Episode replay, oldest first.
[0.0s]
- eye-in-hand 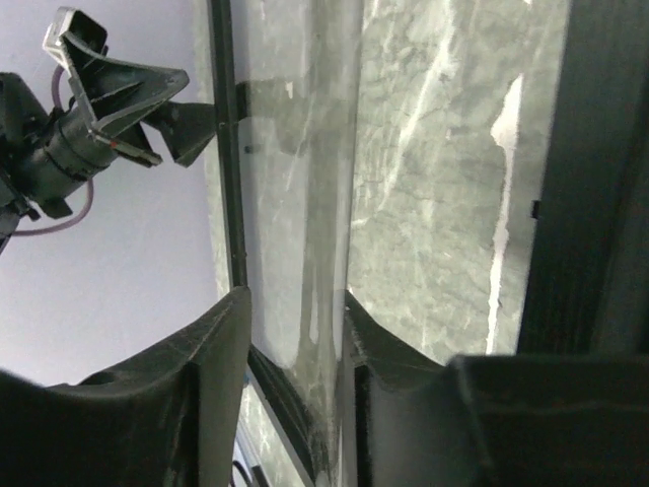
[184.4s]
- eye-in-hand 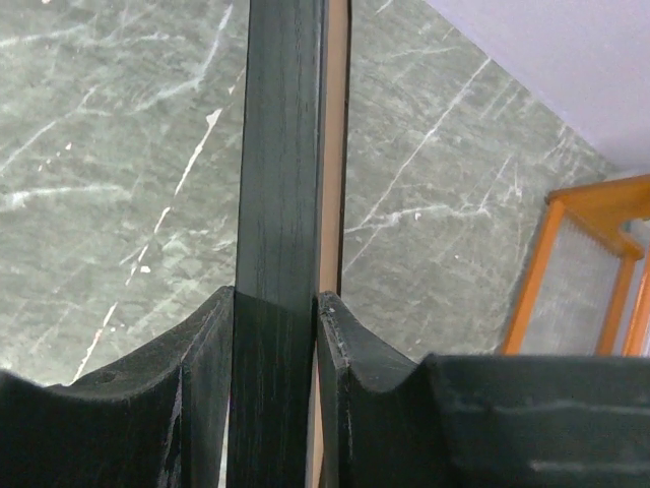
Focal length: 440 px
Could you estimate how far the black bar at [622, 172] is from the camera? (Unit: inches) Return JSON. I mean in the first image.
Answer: {"value_in": 3.3}
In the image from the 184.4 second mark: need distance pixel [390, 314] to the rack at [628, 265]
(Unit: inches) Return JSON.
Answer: {"value_in": 16.3}
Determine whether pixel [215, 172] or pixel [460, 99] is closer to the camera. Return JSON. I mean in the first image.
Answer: {"value": "pixel [460, 99]"}
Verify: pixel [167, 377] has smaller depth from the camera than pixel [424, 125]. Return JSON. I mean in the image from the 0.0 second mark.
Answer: {"value": true}
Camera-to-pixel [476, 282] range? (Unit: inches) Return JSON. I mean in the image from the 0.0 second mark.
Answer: {"value_in": 6.3}
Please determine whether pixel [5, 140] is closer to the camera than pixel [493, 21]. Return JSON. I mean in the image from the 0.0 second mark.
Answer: {"value": false}
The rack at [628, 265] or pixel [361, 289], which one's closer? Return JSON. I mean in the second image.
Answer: {"value": "pixel [361, 289]"}
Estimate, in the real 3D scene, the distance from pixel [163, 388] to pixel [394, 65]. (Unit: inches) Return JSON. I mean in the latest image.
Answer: {"value_in": 21.1}
